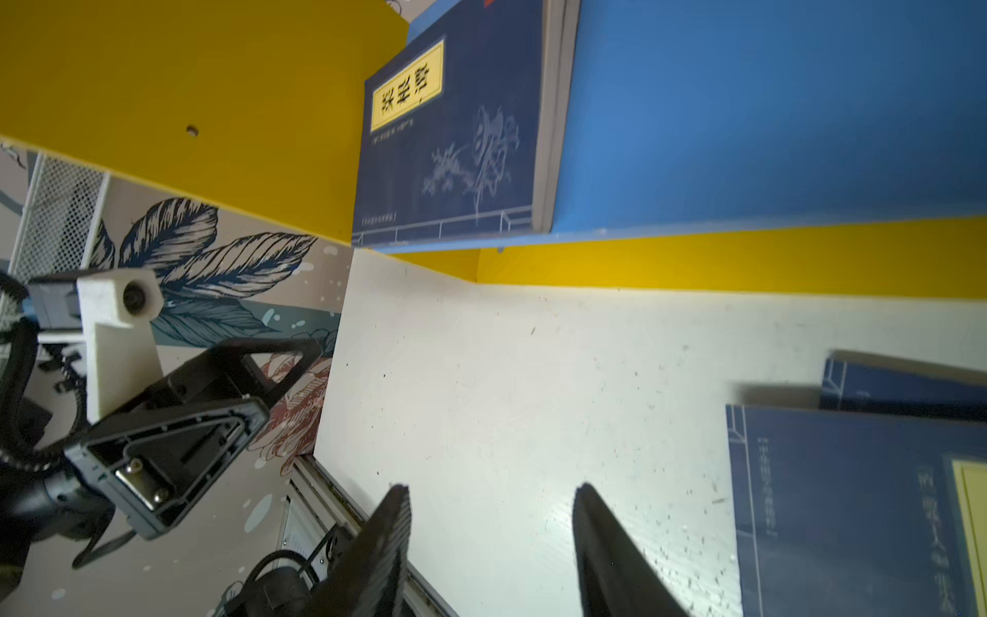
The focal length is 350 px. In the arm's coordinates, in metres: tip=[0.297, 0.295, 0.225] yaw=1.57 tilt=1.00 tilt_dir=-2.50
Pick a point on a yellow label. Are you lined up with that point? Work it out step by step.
Yellow label: pixel (413, 86)
Where the gripper would land if lowered vertically: (695, 441)
Offset right in the image ≈ -0.097 m
Offset up in the image ≈ 0.221 m
Image right, in the arm's axes = (cos(yaw), sin(yaw)) = (cos(1.57), sin(1.57)) = (0.001, 1.000)
Image up, in the arm's axes = (-sin(yaw), cos(yaw)) = (-1.000, 0.001)
Move = offset right * image right + offset up * image up = -0.097 * (0.001, 1.000) + 0.221 * (-1.000, 0.001) = (-0.221, -0.097) m
Target = tip + move = (0.297, 0.295) + (-0.221, -0.097) = (0.076, 0.198) m
Distance to move = sqrt((-0.221)^2 + (-0.097)^2) = 0.241 m
Lined up (within 0.02 m)? 0.241 >= 0.02, so no
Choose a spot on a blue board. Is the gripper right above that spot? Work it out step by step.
Blue board: pixel (759, 114)
Where the gripper would land if lowered vertically: (695, 441)
Offset right in the image ≈ 0.072 m
Offset up in the image ≈ 0.117 m
Image right, in the arm's axes = (cos(yaw), sin(yaw)) = (cos(1.57), sin(1.57)) = (0.001, 1.000)
Image up, in the arm's axes = (-sin(yaw), cos(yaw)) = (-1.000, 0.001)
Move = offset right * image right + offset up * image up = 0.072 * (0.001, 1.000) + 0.117 * (-1.000, 0.001) = (-0.117, 0.072) m
Target = tip + move = (0.297, 0.295) + (-0.117, 0.072) = (0.180, 0.367) m
Distance to move = sqrt((-0.117)^2 + 0.072^2) = 0.137 m
Lined up (within 0.02 m)? 0.137 >= 0.02, so no
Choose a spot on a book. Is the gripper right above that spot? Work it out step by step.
Book: pixel (468, 99)
Where the gripper would land if lowered vertically: (695, 441)
Offset right in the image ≈ -0.047 m
Offset up in the image ≈ 0.181 m
Image right, in the arm's axes = (cos(yaw), sin(yaw)) = (cos(1.57), sin(1.57)) = (0.001, 1.000)
Image up, in the arm's axes = (-sin(yaw), cos(yaw)) = (-1.000, 0.001)
Move = offset right * image right + offset up * image up = -0.047 * (0.001, 1.000) + 0.181 * (-1.000, 0.001) = (-0.181, -0.047) m
Target = tip + move = (0.297, 0.295) + (-0.181, -0.047) = (0.116, 0.248) m
Distance to move = sqrt((-0.181)^2 + (-0.047)^2) = 0.187 m
Lined up (within 0.02 m)? 0.187 >= 0.02, so no
